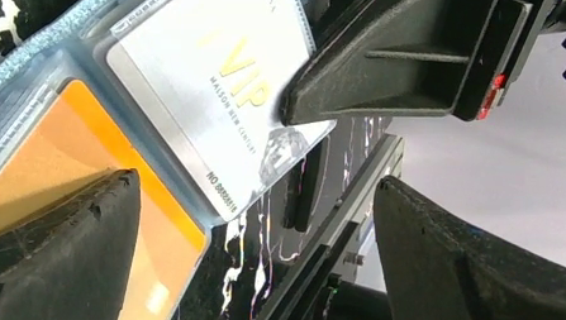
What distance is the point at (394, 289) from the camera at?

It's about 0.129 m away.

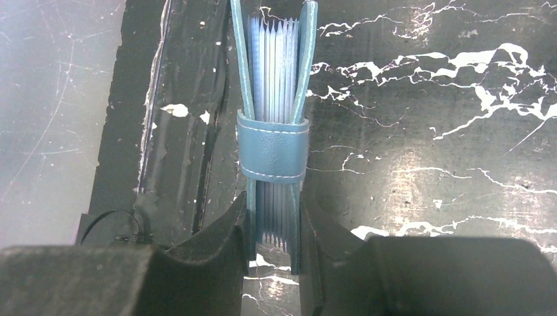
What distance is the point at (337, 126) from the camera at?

It's about 0.237 m away.

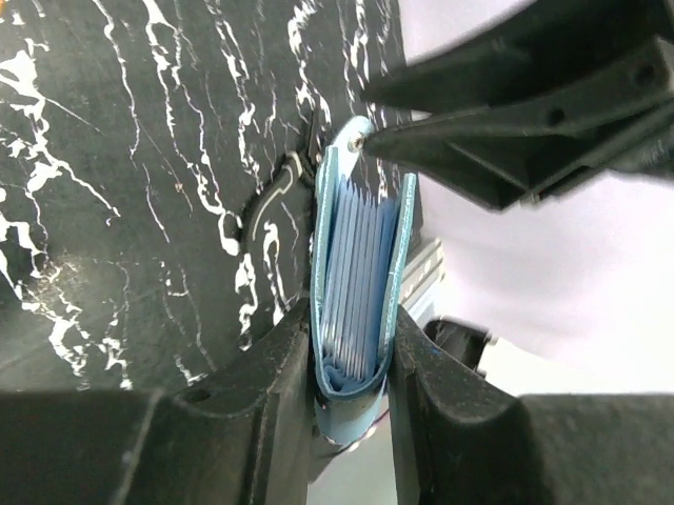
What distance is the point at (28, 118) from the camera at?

It's about 0.241 m away.

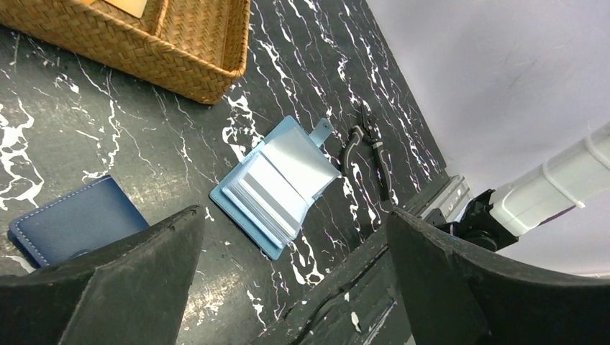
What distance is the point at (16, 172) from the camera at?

It's about 0.228 m away.

